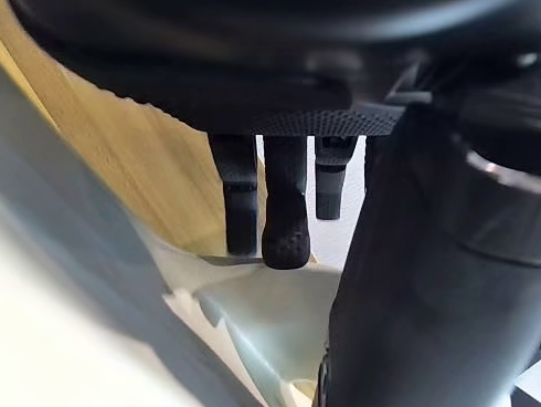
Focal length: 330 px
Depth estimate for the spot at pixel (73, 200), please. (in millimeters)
138 mm or so.
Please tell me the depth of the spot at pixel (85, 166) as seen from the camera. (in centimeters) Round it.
14 cm.
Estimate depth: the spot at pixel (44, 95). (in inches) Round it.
It's 5 in away.
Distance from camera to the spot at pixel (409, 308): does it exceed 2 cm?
yep
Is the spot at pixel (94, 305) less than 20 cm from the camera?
yep
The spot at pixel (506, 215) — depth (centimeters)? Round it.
Maybe 4 cm.
